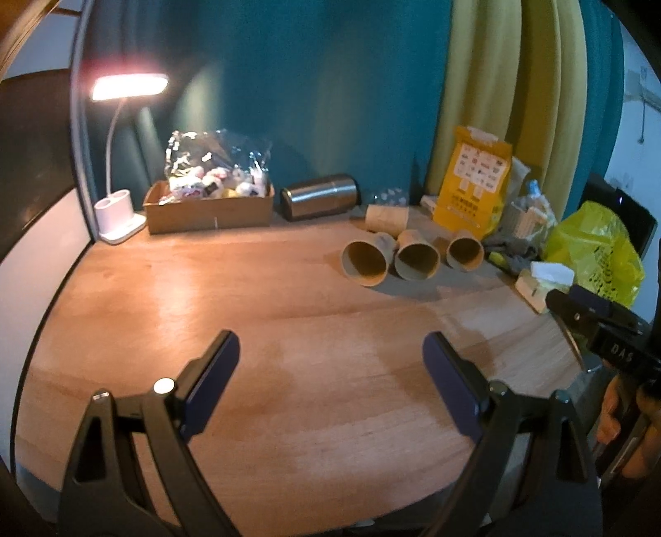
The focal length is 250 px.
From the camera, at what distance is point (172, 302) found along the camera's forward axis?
0.293 meters

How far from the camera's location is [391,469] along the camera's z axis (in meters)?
0.172

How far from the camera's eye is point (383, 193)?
57.5 cm

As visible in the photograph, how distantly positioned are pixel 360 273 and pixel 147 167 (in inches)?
19.08

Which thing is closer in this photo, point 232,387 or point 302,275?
point 232,387

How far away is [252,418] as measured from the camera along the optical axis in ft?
0.658

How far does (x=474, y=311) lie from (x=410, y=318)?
4.93 inches

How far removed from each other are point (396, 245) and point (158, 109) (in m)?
0.523

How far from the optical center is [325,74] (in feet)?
1.363

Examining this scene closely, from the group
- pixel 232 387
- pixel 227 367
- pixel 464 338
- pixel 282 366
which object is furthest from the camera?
pixel 464 338

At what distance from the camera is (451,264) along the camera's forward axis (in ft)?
1.481

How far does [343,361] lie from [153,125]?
53.4 centimetres

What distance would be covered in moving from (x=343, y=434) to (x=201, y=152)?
19.90 inches

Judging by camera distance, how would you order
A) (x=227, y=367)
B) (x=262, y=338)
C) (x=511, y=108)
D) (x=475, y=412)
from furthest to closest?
(x=511, y=108) > (x=262, y=338) > (x=227, y=367) > (x=475, y=412)

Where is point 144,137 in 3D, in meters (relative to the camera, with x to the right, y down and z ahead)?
(-0.364, -0.259, 0.354)

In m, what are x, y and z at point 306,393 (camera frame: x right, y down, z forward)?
(-0.022, 0.126, 0.233)

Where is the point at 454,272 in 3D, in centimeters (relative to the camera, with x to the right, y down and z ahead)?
(23.9, 0.9, 44.0)

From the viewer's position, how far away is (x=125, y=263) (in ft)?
1.092

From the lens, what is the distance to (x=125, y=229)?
0.387 meters

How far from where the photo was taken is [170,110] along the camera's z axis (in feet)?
1.162

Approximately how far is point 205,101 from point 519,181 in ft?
2.410

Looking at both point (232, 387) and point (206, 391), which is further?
point (232, 387)

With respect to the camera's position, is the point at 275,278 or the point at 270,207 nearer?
the point at 275,278
